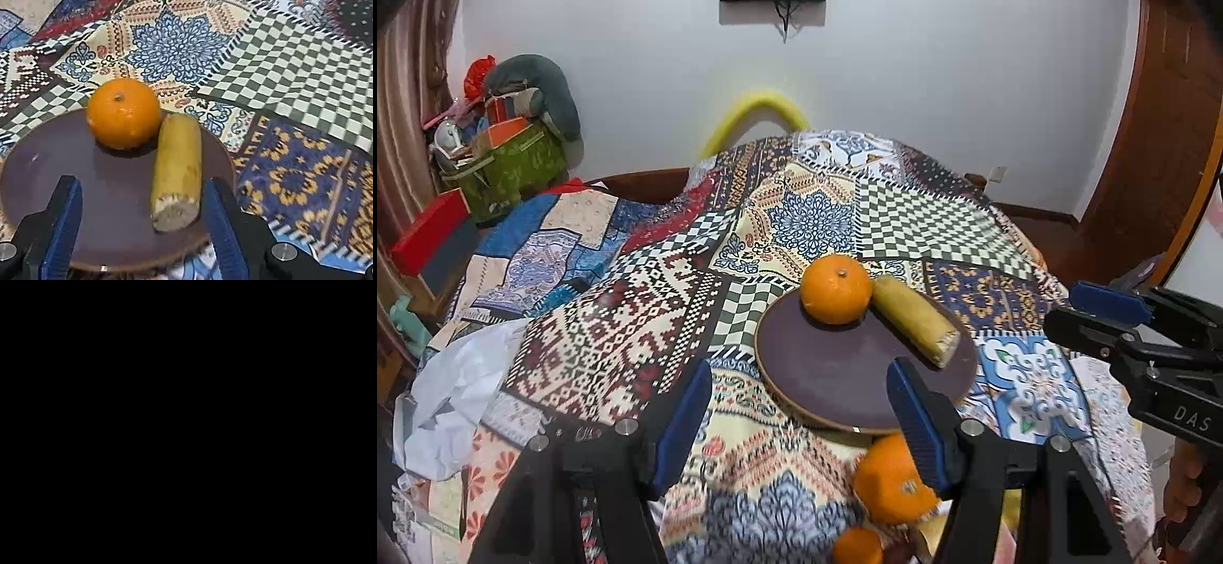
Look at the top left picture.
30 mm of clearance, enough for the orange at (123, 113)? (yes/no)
no
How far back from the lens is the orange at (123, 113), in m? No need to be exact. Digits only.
0.30
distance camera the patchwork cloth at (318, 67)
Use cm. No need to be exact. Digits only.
38
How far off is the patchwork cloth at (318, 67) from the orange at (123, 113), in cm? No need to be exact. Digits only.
25
